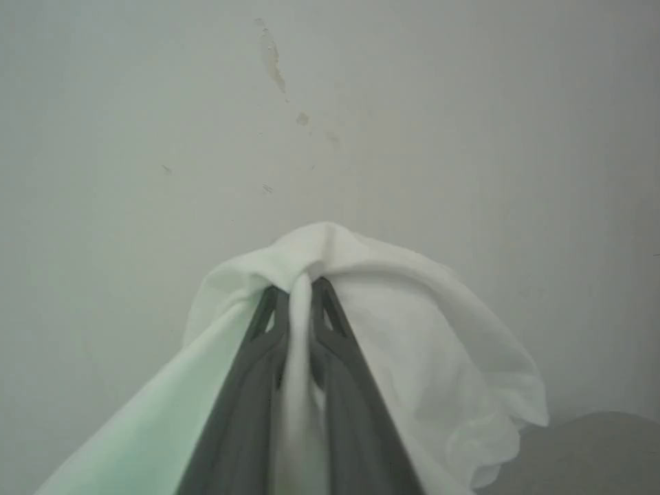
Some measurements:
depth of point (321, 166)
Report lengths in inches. Around 16.7 in.
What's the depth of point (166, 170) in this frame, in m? 0.383 m from the camera.
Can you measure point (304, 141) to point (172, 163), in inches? Just about 6.2 in.
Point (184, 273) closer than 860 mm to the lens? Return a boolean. true
